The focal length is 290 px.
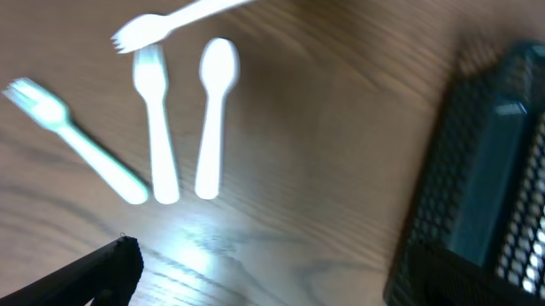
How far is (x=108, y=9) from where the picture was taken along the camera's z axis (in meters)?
0.28

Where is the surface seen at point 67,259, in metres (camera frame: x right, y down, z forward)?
(-0.208, 0.108, 0.288)

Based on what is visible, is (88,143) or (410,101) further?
(410,101)

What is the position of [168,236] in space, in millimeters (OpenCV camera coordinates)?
(-108, 87, 297)

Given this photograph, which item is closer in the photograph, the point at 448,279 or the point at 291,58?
the point at 448,279

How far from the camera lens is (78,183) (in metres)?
0.29

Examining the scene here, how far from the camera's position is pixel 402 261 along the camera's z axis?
0.993 ft

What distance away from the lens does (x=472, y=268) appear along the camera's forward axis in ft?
0.23

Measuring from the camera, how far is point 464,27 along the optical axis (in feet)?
1.05

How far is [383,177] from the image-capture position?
0.32 m

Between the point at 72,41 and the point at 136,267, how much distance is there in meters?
0.28

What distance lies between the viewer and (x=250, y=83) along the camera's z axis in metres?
0.30

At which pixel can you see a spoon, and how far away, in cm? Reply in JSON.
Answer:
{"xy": [213, 117], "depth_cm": 29.8}

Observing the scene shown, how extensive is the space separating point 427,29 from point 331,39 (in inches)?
4.36

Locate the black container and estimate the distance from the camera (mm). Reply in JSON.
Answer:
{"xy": [495, 179], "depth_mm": 326}

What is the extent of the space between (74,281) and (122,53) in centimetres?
27.7

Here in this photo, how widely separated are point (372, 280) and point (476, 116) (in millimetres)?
199

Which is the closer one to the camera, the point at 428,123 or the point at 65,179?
the point at 65,179

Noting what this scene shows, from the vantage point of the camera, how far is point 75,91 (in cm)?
28.4
